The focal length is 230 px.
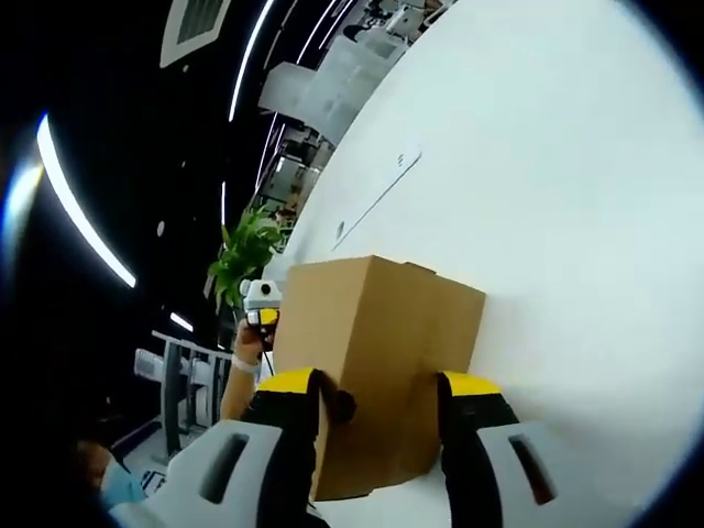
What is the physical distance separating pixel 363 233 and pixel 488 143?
0.279 m

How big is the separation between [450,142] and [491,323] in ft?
0.759

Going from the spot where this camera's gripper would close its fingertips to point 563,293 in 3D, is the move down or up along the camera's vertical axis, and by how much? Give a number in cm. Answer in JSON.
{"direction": "up", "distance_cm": 3.9}

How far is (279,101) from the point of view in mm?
4117

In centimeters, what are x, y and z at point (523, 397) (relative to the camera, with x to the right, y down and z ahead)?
(10.7, 8.9, 11.5)

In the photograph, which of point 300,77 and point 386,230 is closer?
point 386,230

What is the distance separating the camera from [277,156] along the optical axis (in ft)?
16.409

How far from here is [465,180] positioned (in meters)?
0.222

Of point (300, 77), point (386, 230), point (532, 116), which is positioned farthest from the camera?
point (300, 77)

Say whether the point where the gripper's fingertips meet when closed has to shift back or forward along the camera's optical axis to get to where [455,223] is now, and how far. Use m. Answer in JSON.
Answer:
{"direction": "forward", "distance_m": 0.096}

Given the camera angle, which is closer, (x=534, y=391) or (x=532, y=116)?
(x=534, y=391)

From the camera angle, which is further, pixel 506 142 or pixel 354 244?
pixel 354 244

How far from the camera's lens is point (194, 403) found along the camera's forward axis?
6.506ft

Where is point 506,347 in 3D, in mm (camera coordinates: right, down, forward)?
(102, 58, 142)

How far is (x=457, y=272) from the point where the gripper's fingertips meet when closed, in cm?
12.0

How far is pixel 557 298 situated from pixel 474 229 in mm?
105

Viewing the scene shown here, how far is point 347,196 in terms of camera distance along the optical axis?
0.600 metres

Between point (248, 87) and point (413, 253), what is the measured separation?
215.33 inches

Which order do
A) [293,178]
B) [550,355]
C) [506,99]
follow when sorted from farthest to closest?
[293,178], [506,99], [550,355]

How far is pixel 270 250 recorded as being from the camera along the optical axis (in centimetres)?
75.1

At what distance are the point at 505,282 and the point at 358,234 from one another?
33.1cm

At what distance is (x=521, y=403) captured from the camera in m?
0.114

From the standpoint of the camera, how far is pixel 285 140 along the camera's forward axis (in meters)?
4.850

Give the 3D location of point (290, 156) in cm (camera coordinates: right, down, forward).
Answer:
(-193.0, -279.5, 507.1)

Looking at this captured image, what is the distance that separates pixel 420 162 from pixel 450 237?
15.1 cm

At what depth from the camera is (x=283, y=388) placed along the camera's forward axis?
0.086 m

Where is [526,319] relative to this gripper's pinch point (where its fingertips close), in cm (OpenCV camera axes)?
(10.1, -1.9, 0.6)
